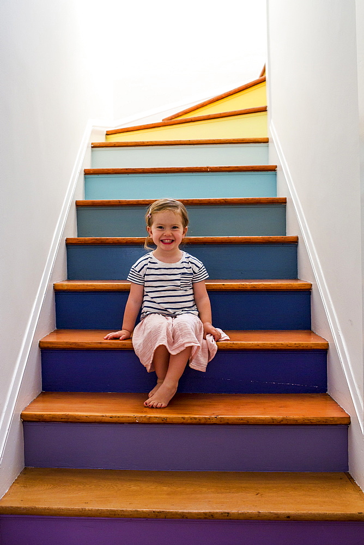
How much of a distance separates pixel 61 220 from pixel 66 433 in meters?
0.89

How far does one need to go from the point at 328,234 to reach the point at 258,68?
276cm

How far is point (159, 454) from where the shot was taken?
118 cm

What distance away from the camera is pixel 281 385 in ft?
4.40

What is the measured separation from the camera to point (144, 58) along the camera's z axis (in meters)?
3.63

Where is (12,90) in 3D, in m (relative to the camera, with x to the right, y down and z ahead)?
(-0.51, -0.55, 1.24)

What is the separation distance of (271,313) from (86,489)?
85 cm

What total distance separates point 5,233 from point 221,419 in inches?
31.7

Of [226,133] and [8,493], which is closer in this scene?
[8,493]

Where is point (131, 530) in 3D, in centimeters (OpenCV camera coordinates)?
(-13, 64, 102)

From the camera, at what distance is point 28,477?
1.15m

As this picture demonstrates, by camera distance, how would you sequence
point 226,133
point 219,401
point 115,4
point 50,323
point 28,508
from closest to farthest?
point 28,508, point 219,401, point 50,323, point 226,133, point 115,4

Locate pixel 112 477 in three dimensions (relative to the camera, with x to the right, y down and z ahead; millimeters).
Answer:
(-194, 573, 1145)

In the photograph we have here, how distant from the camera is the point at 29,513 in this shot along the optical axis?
40.3 inches

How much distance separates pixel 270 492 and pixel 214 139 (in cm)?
180

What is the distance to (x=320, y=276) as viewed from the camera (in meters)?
1.42

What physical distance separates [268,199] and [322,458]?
1.13 metres

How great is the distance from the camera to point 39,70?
1.51 meters

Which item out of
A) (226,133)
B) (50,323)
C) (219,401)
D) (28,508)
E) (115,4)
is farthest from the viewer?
(115,4)

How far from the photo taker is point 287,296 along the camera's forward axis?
153cm

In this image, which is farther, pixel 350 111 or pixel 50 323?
pixel 50 323

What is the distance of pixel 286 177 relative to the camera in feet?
6.24
